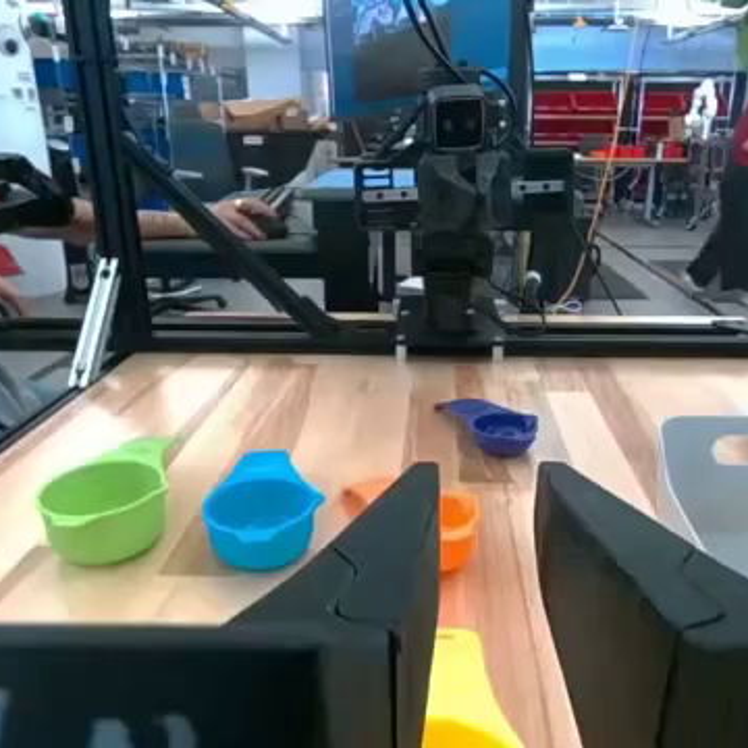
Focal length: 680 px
**Question:** Of the two sideways gaps around the green cup near (100, 501), is the gap to the left border the smaller one?
**Answer:** yes

**Question:** Suppose the robot is aiming for the green cup near (100, 501) but is positioned above the blue cup near (262, 505) by mistake. To fix this, should it move left or right?
**Answer:** left

**Question:** When packing items in order from the camera's right side to its left side, would the gripper be packed before the blue cup near (262, 505)?
**Answer:** yes

